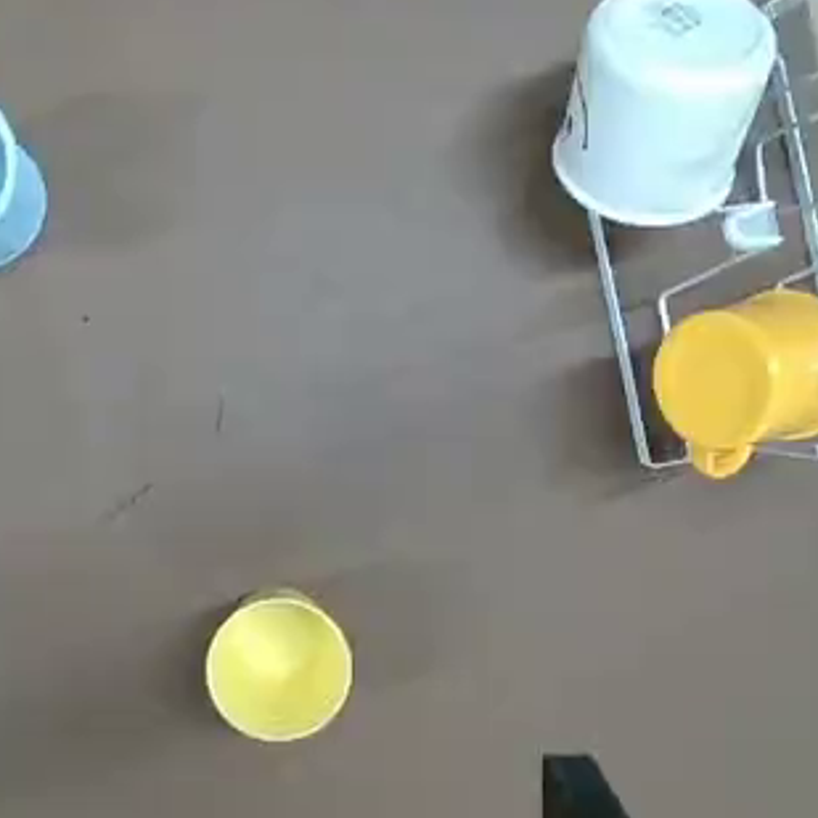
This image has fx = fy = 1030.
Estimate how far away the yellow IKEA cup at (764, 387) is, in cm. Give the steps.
Physical size ≈ 6.9 cm
Opposite edges: (728, 308), (787, 438)
Apparent size = √((787 - 728)² + (438 - 308)²) = 143 px
Distance = focal length · physical size / apparent size = 1030 · 6.9 / 143 = 49.7 cm
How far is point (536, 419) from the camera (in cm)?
62.0
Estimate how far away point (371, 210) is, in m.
0.615
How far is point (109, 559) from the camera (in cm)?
61.6
